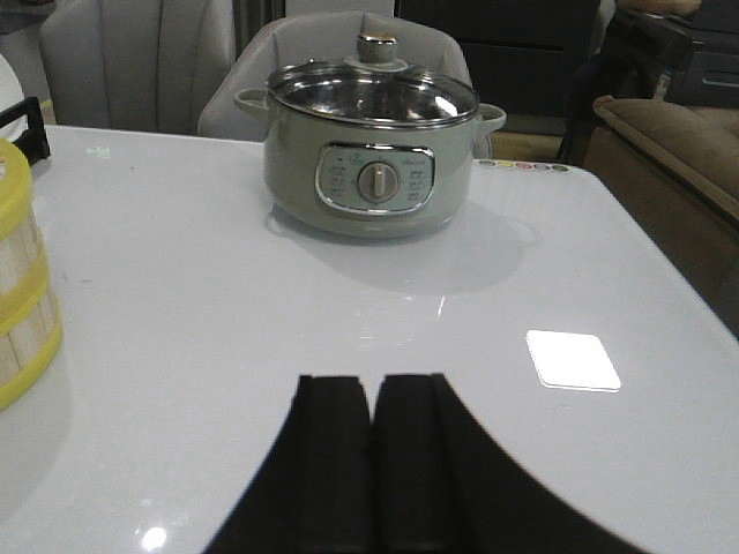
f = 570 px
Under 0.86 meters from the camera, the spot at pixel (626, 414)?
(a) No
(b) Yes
(b)
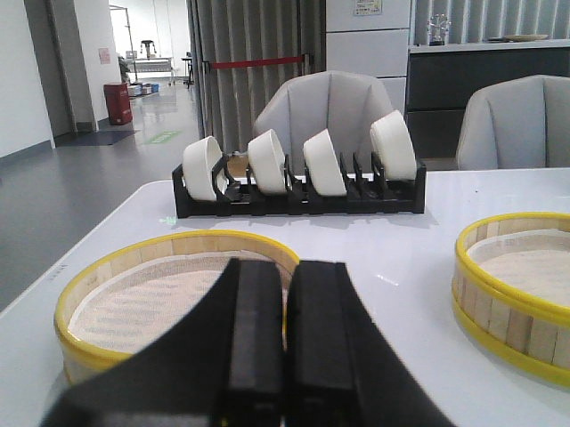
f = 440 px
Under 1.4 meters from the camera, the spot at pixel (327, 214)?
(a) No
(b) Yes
(b)
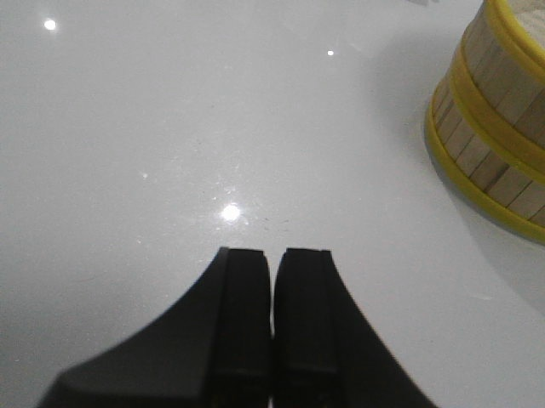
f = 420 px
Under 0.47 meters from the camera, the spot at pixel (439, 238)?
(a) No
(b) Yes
(b)
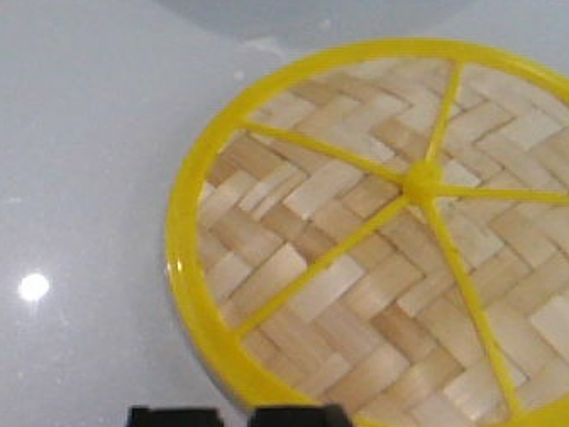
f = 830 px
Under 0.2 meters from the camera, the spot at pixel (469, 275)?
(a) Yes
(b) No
(b)
